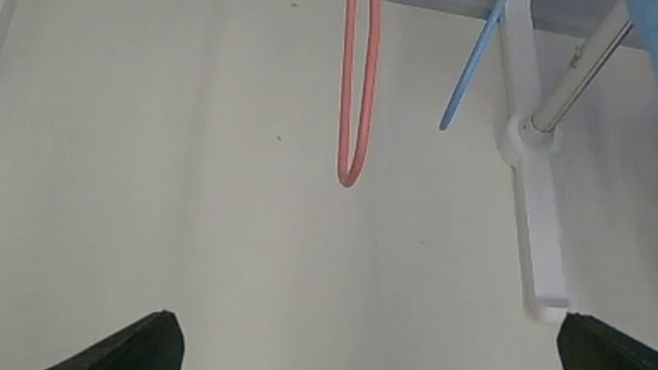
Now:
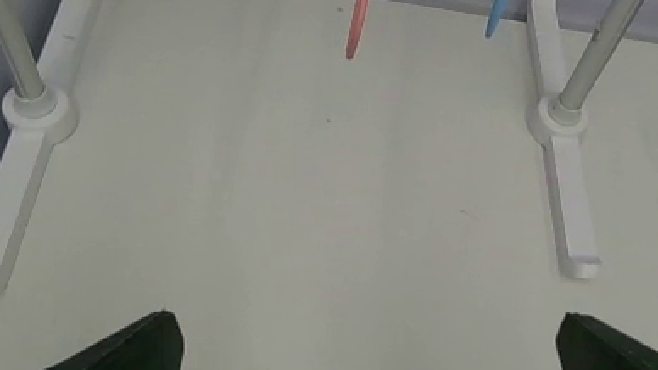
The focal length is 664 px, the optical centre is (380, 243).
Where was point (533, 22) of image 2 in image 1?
[505, 27]
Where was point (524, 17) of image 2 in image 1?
[496, 16]
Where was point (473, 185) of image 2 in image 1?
[437, 213]
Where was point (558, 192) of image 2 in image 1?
[527, 223]
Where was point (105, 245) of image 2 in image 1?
[25, 289]
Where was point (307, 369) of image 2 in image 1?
out of view
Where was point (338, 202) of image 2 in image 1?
[288, 235]
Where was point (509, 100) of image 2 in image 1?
[477, 114]
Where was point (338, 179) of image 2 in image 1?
[289, 207]
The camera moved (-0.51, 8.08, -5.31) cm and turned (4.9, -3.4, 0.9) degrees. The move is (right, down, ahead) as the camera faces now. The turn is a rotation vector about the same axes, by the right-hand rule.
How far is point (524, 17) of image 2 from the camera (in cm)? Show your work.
Match in image 1: (496, 16)
Lens distortion: small
Without the rotation = (496, 16) rotated by (-4.9, 3.4, -0.9) degrees = (531, 73)
Parallax in y = 73 - 17 = 56 px
Pixels from centre = 73 - 243 = -170 px
Depth = (focal length × move down - pixels from centre × move ahead) / parallax = (664 × 8.08 - (-170) × (-5.31)) / 56 = (5365.12 - 902.7) / 56 = 4462.42 / 56 = 79.7 cm
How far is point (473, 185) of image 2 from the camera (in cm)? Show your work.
Match in image 1: (437, 213)
Lens distortion: small
Without the rotation = (437, 213) rotated by (-4.9, 3.4, -0.9) degrees = (477, 269)
Parallax in y = 269 - 185 = 84 px
Pixels from centre = 269 - 243 = 26 px
Depth = (focal length × move down - pixels from centre × move ahead) / parallax = (664 × 8.08 - 26 × (-5.31)) / 84 = (5365.12 - (-138.06)) / 84 = 5503.18 / 84 = 65.5 cm
